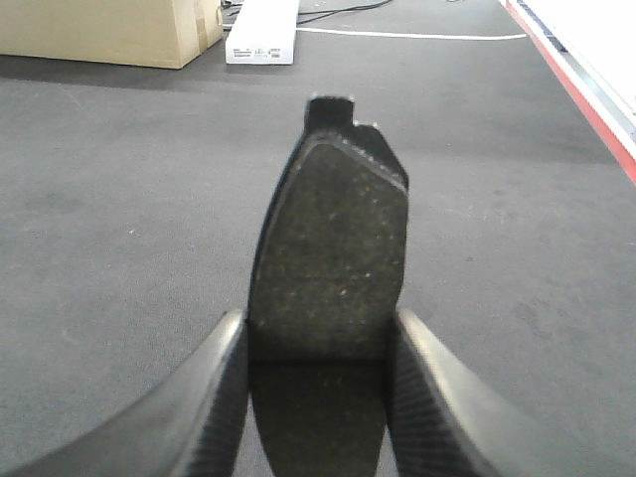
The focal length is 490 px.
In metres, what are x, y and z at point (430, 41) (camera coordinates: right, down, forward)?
(0.274, -0.435, 1.179)

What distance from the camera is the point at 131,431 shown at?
73 millimetres

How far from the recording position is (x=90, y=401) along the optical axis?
1.248 feet

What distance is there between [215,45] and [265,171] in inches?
23.60

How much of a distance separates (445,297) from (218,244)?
24.5 cm

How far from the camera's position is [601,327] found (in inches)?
17.47

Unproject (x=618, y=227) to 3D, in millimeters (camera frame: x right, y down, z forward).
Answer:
(349, 5, 571)

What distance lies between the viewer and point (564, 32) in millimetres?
1111

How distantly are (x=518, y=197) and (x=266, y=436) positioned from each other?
0.57 metres

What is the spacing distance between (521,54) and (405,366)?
45.61 inches

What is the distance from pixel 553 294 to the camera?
1.567 ft

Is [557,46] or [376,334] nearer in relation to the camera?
[376,334]

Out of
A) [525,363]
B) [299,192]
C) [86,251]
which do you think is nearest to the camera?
[299,192]

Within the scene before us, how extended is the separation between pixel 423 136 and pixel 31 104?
666 millimetres

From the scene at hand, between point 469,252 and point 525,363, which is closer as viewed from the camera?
point 525,363

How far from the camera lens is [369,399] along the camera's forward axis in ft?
0.40

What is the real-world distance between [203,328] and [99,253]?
0.17 meters

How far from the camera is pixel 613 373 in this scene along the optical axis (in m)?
0.40

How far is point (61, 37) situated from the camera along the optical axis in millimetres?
1004

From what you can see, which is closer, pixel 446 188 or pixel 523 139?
pixel 446 188

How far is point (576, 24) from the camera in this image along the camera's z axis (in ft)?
3.43

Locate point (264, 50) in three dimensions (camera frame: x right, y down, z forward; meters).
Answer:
(-0.106, -0.357, 1.016)

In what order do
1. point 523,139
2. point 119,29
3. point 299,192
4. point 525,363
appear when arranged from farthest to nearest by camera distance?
point 119,29 → point 523,139 → point 525,363 → point 299,192
